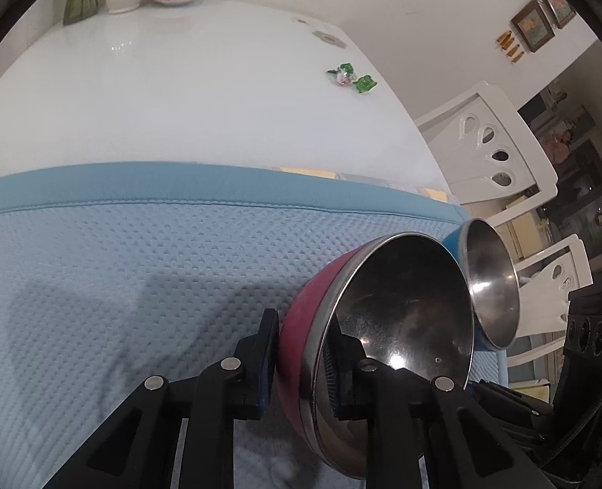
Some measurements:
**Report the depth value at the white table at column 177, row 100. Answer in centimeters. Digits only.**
19.6

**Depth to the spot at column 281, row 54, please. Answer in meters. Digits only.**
0.306

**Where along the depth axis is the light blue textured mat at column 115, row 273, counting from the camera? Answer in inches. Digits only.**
4.7

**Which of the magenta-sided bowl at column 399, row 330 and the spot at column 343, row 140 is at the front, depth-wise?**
magenta-sided bowl at column 399, row 330

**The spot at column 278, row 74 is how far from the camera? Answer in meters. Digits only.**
0.275

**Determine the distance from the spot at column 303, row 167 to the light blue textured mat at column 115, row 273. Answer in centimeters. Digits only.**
17.1

